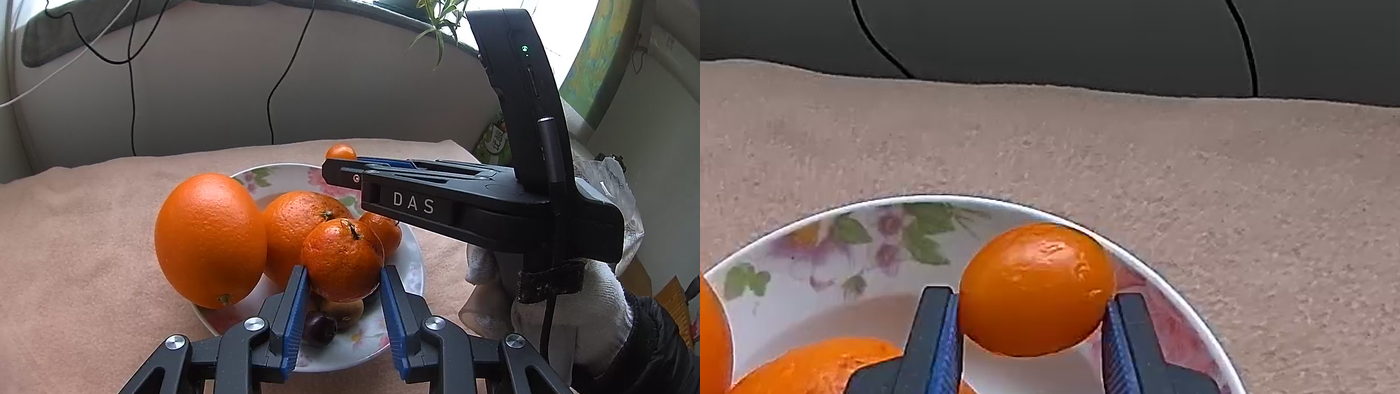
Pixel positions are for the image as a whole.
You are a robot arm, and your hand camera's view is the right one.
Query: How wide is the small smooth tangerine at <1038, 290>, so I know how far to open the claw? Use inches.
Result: 1.1 inches.
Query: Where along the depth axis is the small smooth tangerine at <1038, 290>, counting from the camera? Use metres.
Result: 0.115 metres.
